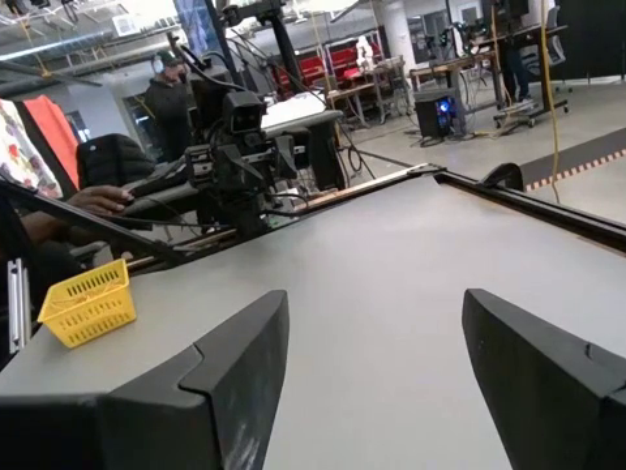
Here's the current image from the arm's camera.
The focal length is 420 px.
| the spot at x=483, y=201 range from camera | 60.2 cm. |
| distance from camera to the spot at x=494, y=114 | 448.8 cm. |
| the spot at x=78, y=127 compared to the spot at x=444, y=276, nearer | The spot at x=444, y=276. |
